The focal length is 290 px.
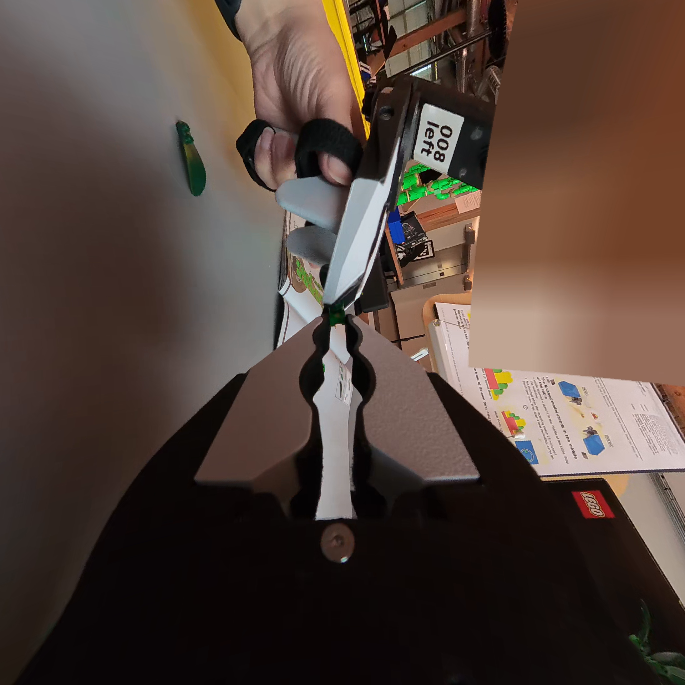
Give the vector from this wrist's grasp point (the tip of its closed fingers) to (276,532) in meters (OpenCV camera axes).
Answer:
(-0.010, 0.047, -0.102)

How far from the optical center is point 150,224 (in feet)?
0.484

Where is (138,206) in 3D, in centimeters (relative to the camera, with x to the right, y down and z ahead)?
(-10.1, -6.8, 14.3)

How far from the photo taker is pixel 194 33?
0.733ft

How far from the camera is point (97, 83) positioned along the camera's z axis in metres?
0.135

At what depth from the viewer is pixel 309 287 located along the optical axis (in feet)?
1.062

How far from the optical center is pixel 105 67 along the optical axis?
14.1cm

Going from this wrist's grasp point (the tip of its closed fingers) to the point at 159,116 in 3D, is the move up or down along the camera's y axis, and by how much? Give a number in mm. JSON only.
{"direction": "up", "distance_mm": 120}

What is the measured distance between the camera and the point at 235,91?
0.879 ft

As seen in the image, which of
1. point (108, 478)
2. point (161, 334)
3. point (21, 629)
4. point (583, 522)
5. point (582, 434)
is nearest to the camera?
point (21, 629)

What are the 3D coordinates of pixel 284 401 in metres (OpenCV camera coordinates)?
(-0.017, 0.017, 0.084)

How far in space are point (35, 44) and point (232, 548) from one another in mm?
194

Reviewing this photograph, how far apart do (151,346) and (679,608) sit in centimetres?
40.9

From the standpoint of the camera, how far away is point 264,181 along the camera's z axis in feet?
0.663

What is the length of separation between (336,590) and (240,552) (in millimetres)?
17

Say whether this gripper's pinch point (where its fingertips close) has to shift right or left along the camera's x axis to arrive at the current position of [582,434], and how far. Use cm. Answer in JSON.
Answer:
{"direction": "right", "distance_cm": 34.2}

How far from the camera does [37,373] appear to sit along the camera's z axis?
3.68 inches

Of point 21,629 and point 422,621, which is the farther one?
point 21,629

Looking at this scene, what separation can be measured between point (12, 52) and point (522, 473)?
0.215 meters

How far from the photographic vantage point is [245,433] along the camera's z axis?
7.5 centimetres

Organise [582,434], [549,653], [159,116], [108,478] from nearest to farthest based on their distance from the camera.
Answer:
[549,653], [108,478], [159,116], [582,434]

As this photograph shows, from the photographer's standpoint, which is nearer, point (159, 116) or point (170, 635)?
point (170, 635)

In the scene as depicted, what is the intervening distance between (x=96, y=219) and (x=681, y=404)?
4925 mm

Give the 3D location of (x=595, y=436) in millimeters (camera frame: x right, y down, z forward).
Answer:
(357, 133, 405)

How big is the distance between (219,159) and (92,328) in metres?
0.172

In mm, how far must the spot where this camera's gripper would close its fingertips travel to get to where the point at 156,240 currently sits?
103

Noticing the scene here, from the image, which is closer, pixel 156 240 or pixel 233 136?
pixel 156 240
